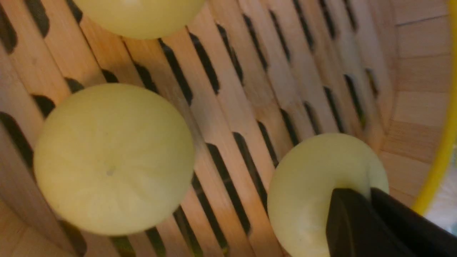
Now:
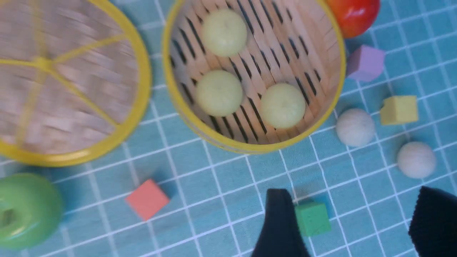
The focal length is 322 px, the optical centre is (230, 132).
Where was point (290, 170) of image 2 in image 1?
out of view
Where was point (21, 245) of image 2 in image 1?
out of view
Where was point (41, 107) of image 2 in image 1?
out of view
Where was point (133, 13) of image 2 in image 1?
out of view
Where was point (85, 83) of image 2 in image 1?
out of view
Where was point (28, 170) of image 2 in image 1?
out of view
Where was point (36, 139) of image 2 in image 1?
out of view
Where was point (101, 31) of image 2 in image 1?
out of view
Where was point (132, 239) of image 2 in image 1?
out of view
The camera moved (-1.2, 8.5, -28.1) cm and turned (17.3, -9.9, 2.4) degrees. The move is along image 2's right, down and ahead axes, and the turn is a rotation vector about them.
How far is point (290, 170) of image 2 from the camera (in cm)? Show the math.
Match in image 1: out of view, so can't triangulate
Depth ≈ 44.4 cm
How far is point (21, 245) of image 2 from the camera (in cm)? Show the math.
Match in image 1: out of view, so can't triangulate
Depth ≈ 33.5 cm
